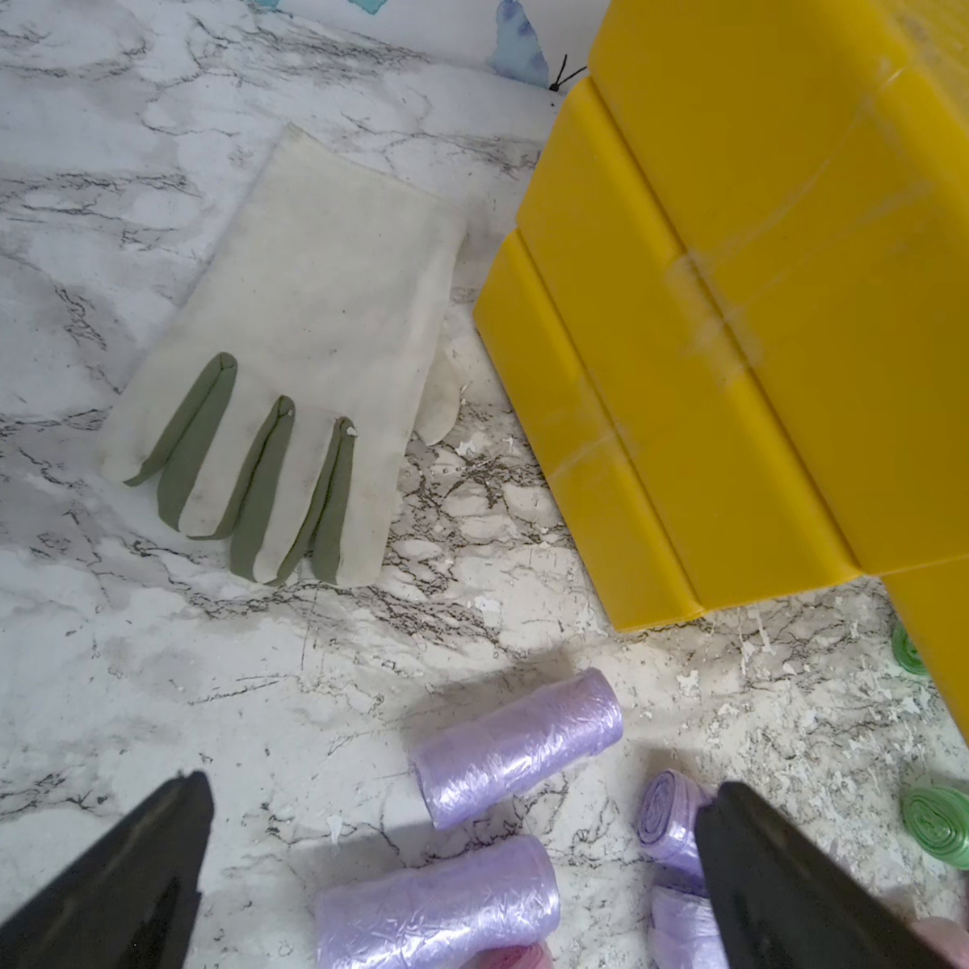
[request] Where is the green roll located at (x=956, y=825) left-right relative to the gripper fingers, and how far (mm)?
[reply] 275 millimetres right or so.
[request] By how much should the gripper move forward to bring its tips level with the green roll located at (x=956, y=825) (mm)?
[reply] Close to 124 millimetres.
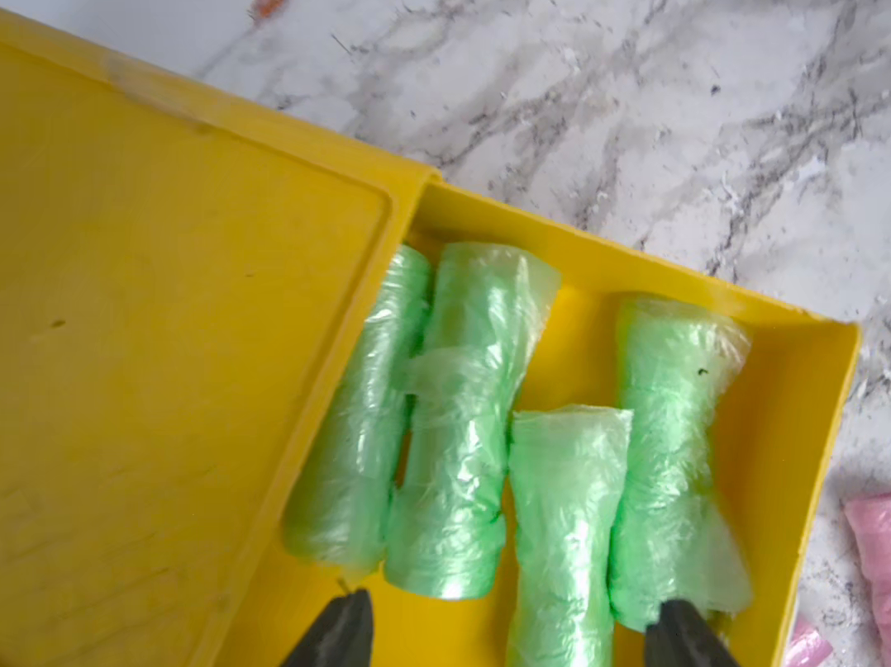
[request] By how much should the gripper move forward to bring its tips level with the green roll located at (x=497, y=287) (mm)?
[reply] Close to 101 millimetres.
